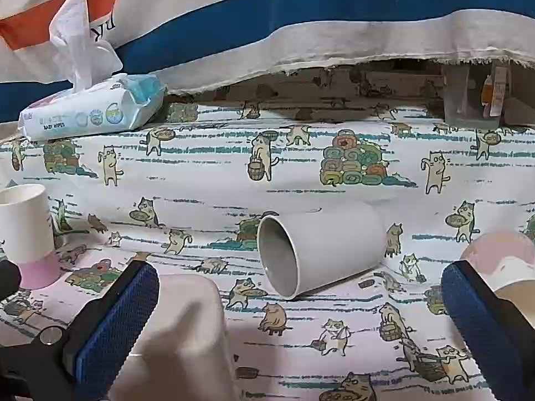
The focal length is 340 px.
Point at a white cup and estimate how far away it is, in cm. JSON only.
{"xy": [305, 251], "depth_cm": 28.2}
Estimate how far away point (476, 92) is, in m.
0.350
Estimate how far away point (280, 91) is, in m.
0.518
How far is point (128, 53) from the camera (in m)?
0.434
